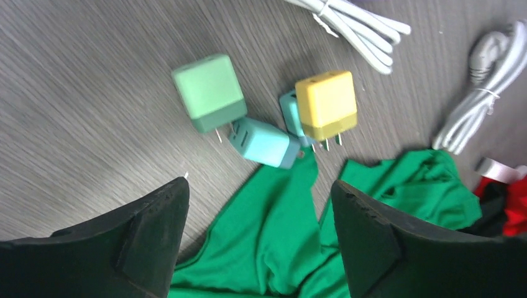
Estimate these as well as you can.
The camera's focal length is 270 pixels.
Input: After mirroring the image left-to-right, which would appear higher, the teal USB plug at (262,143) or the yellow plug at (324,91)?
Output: the yellow plug
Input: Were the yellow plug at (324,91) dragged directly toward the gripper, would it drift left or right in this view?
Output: left
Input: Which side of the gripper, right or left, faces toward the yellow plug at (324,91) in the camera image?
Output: right
